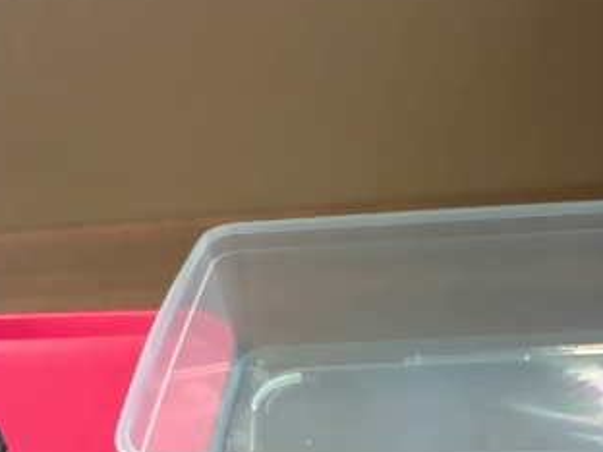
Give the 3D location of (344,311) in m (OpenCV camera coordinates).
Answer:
(0.026, 0.051, 0.376)

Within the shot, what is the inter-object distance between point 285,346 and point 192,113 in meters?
0.282

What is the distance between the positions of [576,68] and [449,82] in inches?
4.48

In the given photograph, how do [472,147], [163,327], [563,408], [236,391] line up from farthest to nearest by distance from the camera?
[472,147]
[236,391]
[563,408]
[163,327]

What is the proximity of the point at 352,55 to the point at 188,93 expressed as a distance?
154mm

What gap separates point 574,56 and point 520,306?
0.968ft

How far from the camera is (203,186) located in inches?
24.43

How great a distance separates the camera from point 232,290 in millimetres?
362

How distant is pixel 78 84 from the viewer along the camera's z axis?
1.898 ft

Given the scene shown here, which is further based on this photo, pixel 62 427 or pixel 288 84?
pixel 288 84

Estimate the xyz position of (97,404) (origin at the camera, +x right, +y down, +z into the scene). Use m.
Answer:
(-0.125, 0.110, 0.388)

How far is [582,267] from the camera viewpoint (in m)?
0.348

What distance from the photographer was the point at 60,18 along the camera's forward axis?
1.814ft

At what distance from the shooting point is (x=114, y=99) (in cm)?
58.4

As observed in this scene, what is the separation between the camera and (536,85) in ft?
1.852

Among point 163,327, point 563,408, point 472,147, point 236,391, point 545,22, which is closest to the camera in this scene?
point 163,327

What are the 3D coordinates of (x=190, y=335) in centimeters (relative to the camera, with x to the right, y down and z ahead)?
(-5.3, 5.2, 29.9)

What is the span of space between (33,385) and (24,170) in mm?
281

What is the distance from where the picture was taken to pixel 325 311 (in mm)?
377

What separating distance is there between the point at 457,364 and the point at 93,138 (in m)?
0.404

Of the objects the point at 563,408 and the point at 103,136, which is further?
the point at 103,136

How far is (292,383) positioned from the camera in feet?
1.252

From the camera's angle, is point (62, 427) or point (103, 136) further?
point (103, 136)
